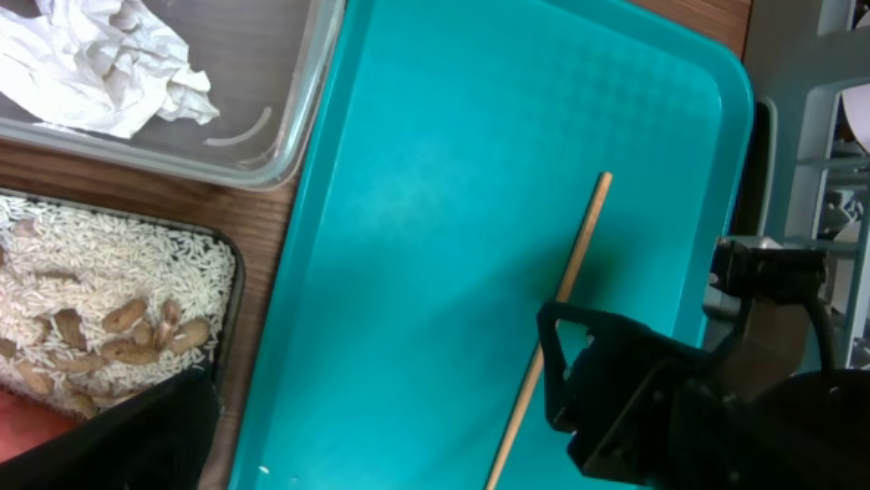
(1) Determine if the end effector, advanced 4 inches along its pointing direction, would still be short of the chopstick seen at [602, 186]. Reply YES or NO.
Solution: YES.
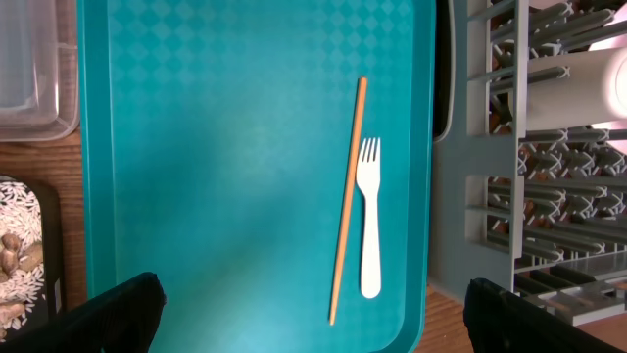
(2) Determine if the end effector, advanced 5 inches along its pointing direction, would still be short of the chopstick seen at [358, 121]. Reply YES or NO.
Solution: YES.
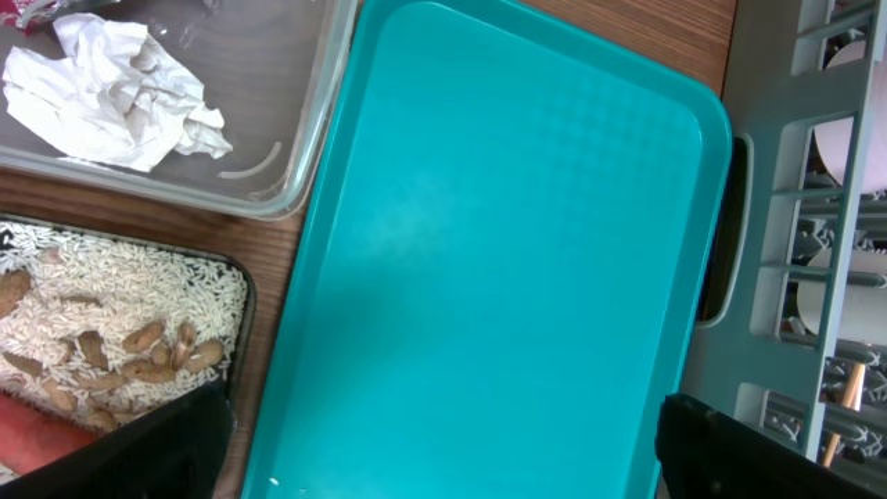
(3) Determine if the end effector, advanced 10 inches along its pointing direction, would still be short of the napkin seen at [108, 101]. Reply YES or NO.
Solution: NO.
